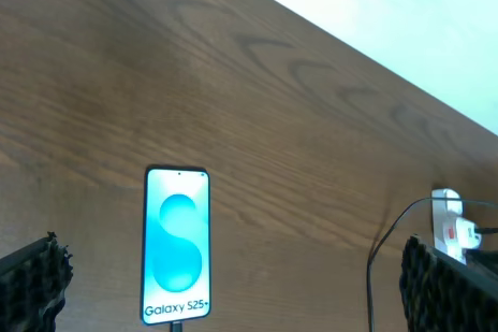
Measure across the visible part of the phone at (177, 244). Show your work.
True span ≈ 7.4 cm
Edges: (143, 244), (209, 244)
Span in pixels = 209 − 143 = 66 px
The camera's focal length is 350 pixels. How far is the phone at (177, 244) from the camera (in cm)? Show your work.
Distance = focal length × true span / span in pixels = 350 × 7.4 / 66 = 39.2 cm
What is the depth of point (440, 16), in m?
0.537
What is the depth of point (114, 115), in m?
0.379
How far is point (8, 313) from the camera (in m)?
0.071
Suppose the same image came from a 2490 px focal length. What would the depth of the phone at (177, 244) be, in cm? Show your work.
Distance = focal length × true span / span in pixels = 2490 × 7.4 / 66 = 279.2 cm
